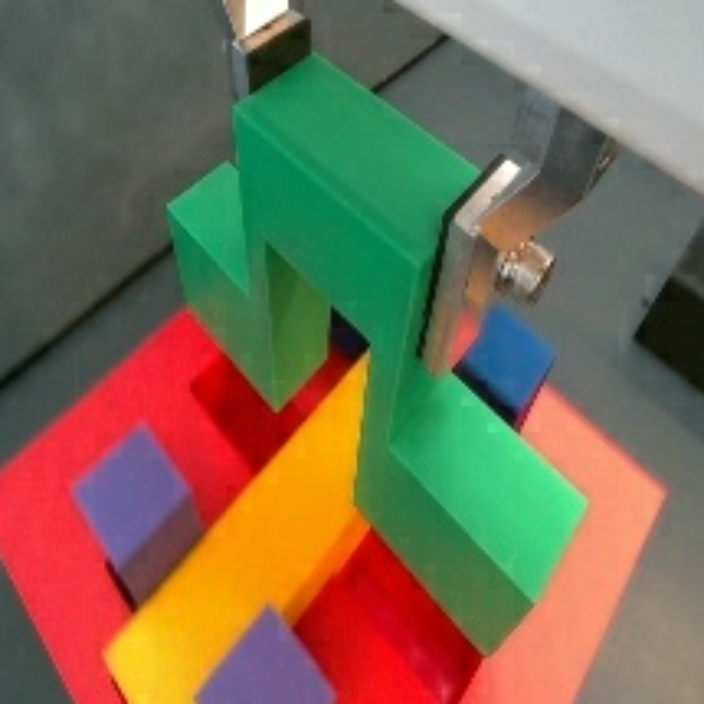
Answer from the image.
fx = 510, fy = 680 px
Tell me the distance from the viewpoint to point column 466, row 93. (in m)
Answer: 0.499
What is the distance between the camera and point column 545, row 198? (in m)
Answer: 0.098
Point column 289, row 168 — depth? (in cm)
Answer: 13.2
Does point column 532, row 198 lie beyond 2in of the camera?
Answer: yes
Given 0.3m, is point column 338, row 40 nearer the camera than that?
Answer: no
